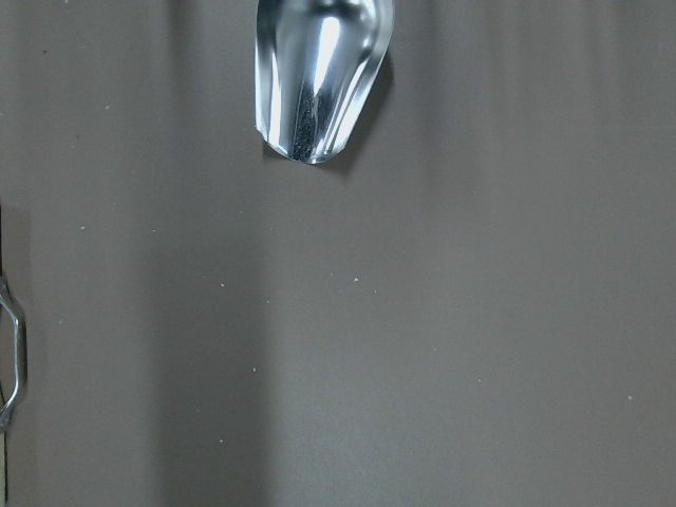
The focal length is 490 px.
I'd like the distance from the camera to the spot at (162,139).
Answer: Around 37cm
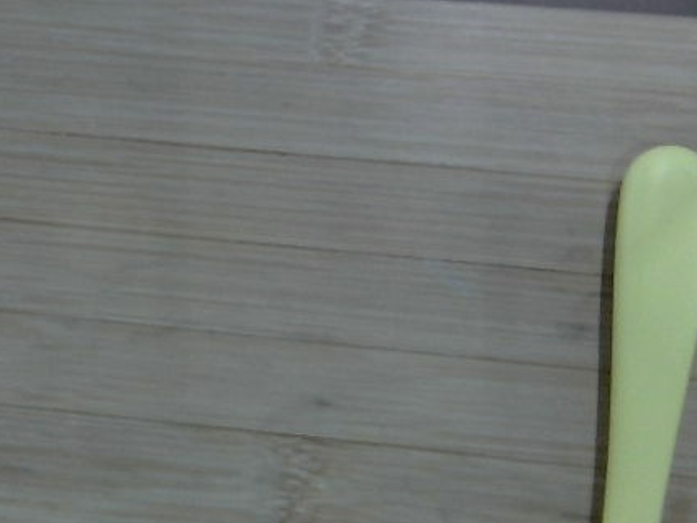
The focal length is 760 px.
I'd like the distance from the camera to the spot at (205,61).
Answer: Around 19cm
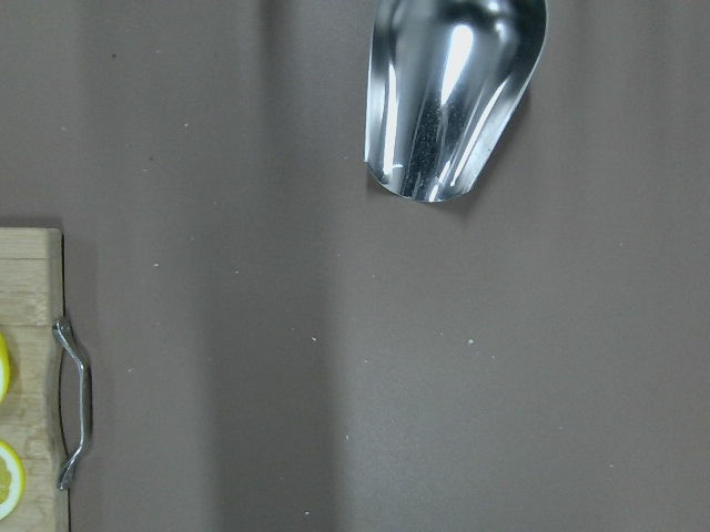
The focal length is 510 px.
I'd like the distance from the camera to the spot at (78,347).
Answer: Around 35cm
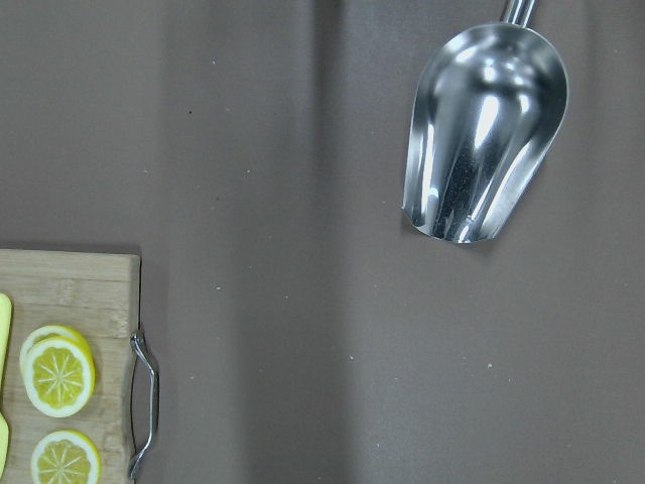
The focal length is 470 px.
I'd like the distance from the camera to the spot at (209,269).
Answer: Around 37cm
